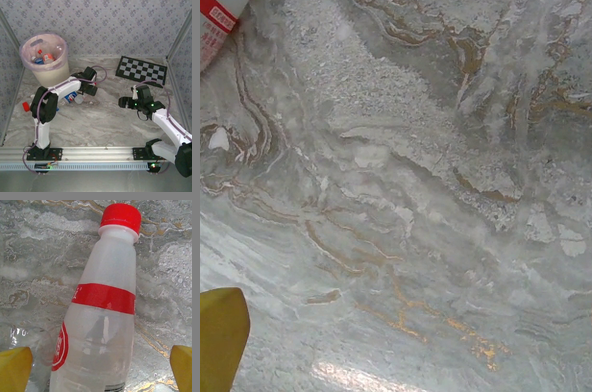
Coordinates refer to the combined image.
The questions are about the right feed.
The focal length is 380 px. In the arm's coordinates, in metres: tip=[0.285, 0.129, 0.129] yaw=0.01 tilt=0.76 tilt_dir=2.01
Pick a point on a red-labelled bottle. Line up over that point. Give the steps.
Red-labelled bottle: pixel (200, 4)
Spot straight below the gripper: (500, 275)
Error right in the image ~ -0.187 m
Error up in the image ~ 0.184 m
Image right, in the arm's axes = (cos(yaw), sin(yaw)) = (cos(0.01), sin(0.01)) = (1.000, 0.010)
Image up, in the arm's axes = (-sin(yaw), cos(yaw)) = (-0.010, 1.000)
Move = error right * image right + error up * image up = -0.187 * (1.000, 0.010) + 0.184 * (-0.010, 1.000) = (-0.189, 0.182) m
New position = tip + move = (0.285, 0.129) + (-0.189, 0.182) = (0.096, 0.311) m
Distance to move = sqrt((-0.189)**2 + 0.182**2) = 0.262 m
Lined up before moving (within 0.02 m)? 0.262 >= 0.02, so no
